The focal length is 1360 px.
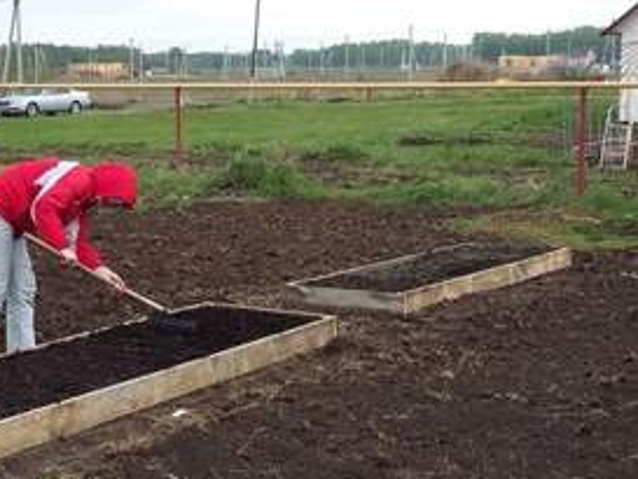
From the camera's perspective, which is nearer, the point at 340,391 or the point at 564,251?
the point at 340,391

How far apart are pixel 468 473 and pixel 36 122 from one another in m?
32.7

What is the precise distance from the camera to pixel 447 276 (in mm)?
9420

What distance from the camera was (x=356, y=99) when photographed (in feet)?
147

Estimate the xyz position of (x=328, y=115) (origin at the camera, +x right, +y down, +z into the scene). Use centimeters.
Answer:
(23, -315, 3474)

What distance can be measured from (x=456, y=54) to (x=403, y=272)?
5889 cm

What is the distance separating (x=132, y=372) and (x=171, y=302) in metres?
2.63

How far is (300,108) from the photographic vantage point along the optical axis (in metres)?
38.2

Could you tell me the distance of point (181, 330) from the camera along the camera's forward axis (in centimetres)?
743

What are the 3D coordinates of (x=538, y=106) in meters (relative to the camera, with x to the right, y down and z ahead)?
(5.51, -3.36, 34.86)

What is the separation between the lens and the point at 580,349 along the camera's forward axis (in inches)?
298

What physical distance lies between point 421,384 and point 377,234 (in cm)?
583

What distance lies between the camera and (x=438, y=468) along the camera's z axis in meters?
5.28

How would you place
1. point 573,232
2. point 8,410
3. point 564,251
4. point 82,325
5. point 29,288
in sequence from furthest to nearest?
point 573,232, point 564,251, point 82,325, point 29,288, point 8,410

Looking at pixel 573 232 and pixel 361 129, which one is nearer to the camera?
pixel 573 232

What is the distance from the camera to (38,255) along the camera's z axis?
1073 cm

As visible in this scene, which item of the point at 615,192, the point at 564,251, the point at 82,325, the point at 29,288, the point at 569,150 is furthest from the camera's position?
the point at 569,150

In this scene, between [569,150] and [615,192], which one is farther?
[569,150]

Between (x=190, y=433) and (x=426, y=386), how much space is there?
1410 millimetres

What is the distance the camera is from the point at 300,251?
1146cm

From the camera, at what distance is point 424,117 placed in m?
32.7

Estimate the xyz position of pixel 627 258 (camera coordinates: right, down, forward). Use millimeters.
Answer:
(2458, 149, 11151)

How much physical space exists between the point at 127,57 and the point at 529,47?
22948 mm
